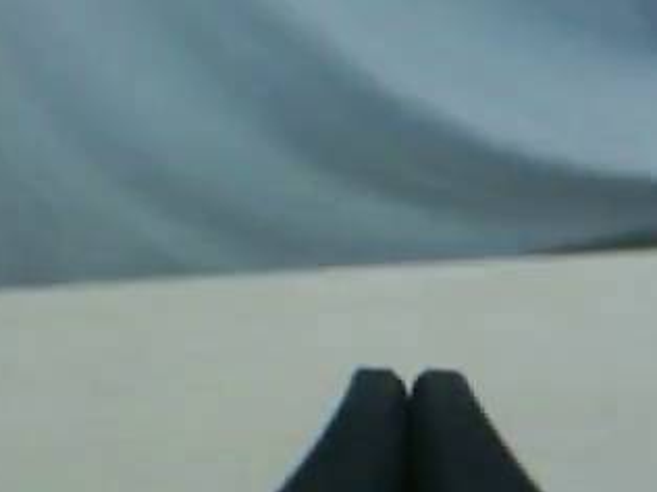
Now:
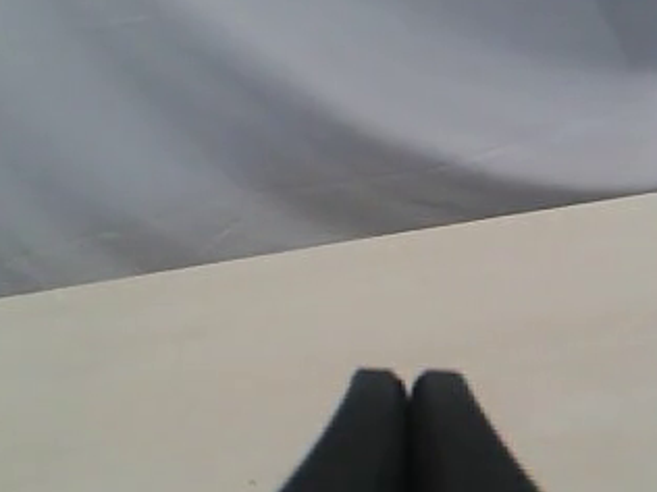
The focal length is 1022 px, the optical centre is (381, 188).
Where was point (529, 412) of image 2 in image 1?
out of view
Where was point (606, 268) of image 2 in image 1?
[611, 332]
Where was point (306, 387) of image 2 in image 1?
hidden
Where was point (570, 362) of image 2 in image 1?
[571, 439]
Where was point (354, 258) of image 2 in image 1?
[374, 286]
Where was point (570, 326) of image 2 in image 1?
[574, 398]
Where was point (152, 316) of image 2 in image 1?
[181, 331]
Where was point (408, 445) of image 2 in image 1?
on the gripper
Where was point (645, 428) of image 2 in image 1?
out of view
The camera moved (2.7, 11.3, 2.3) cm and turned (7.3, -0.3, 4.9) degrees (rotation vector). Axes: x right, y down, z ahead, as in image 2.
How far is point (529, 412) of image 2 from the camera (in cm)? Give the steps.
In image 1: out of view, so can't triangulate
Estimated depth ≈ 49.4 cm
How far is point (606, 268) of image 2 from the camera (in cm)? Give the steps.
In image 1: (611, 332)
Lens distortion: small
With the camera's turn undone = (611, 332) rotated by (-7.3, 0.3, -4.9) degrees = (640, 447)
Disparity in y = 447 - 268 = 179 px
Pixels from centre = 447 - 188 = 259 px
Depth = (focal length × move down - pixels from centre × move ahead) / disparity = (1022 × 11.3 - 259 × 2.3) / 179 = (11548.6 - 595.7) / 179 = 10952.9 / 179 = 61.2 cm
